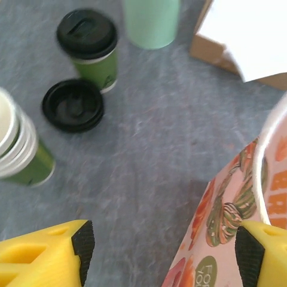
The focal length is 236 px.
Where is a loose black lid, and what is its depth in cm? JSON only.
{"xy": [73, 105], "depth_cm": 37.5}
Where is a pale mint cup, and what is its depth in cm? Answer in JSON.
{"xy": [151, 21], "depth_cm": 41.9}
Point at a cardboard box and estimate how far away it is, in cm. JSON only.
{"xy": [212, 57], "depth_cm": 45.3}
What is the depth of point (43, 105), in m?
0.352
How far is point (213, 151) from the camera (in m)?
0.403
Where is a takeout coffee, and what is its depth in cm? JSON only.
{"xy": [90, 45], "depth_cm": 31.8}
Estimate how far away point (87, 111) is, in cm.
37.5
